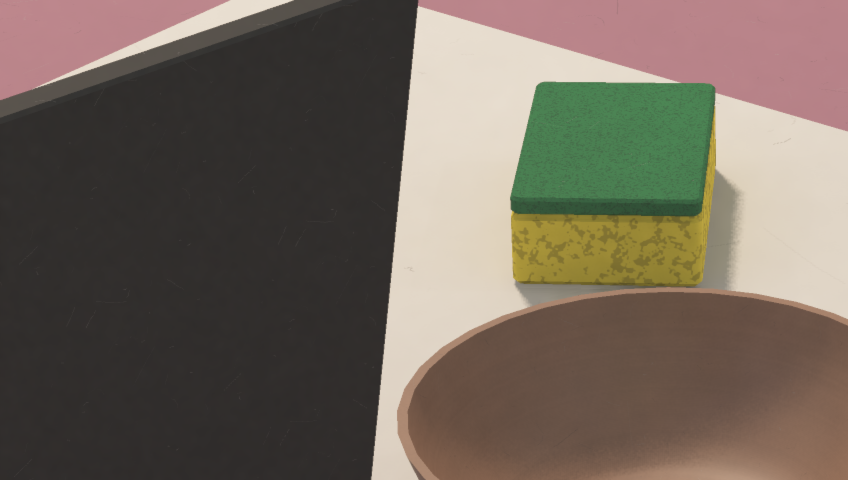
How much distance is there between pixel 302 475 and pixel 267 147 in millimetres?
112

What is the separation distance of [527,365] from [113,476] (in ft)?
0.64

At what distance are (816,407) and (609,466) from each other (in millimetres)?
63

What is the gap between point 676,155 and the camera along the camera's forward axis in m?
1.17

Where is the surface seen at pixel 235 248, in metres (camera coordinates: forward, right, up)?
(0.869, -0.046, -0.002)

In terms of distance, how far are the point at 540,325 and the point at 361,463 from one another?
0.12m

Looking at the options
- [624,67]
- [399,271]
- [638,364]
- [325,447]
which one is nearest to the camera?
[325,447]

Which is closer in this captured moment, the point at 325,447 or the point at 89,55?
the point at 325,447

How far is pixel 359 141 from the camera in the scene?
0.88m

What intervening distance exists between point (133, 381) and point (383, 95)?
0.09 meters

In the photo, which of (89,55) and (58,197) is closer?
(58,197)

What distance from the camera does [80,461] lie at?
0.87m

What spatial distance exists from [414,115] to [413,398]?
0.30 m

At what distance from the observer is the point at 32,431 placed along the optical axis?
2.802 ft

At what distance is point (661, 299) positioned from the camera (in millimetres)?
1053

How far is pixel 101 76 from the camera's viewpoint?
32.01 inches

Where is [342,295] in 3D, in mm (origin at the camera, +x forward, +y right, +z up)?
(905, -21, -14)

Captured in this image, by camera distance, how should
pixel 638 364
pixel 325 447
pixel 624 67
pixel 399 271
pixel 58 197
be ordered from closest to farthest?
1. pixel 58 197
2. pixel 325 447
3. pixel 638 364
4. pixel 399 271
5. pixel 624 67

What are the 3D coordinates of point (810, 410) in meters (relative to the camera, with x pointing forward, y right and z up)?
(1.033, 0.113, -0.050)

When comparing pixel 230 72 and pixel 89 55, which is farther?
pixel 89 55

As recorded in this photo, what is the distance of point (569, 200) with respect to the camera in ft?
3.76

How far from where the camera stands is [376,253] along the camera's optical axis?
905 mm

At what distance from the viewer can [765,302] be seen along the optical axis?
1.04m
